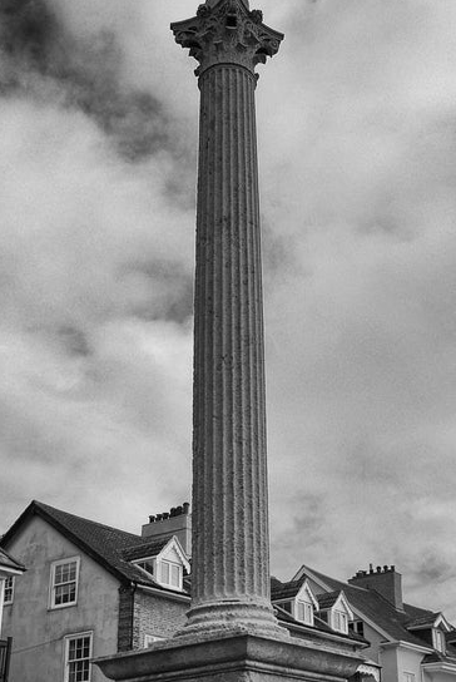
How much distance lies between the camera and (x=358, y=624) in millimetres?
43197

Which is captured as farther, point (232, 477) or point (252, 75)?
point (252, 75)

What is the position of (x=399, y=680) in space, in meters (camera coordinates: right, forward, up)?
(7.32, 42.31, -14.54)

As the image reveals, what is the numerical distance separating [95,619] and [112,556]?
240 cm

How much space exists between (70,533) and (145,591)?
3514 mm

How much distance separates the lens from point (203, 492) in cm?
848

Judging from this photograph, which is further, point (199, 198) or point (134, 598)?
point (134, 598)

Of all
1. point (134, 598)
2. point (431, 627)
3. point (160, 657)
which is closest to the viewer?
point (160, 657)

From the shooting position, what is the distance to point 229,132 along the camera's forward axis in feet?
32.7

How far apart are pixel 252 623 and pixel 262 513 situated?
3.46ft

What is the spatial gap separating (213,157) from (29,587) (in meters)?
26.2

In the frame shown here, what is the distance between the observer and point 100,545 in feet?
108

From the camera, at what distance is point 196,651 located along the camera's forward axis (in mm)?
7366

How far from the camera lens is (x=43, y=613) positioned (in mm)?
32304

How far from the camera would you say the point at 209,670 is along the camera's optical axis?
7.27 meters

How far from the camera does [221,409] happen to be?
8728 millimetres

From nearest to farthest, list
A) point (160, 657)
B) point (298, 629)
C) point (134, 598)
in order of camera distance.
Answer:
1. point (160, 657)
2. point (134, 598)
3. point (298, 629)

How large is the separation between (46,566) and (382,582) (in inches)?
905

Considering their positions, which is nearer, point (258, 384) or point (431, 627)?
point (258, 384)

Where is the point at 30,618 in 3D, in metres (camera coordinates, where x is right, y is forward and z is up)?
(-6.36, 32.67, -8.98)

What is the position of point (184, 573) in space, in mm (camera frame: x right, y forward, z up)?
(-1431, 33490, -7765)

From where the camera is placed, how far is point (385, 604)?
48.6 metres

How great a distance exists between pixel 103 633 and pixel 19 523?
6208 mm
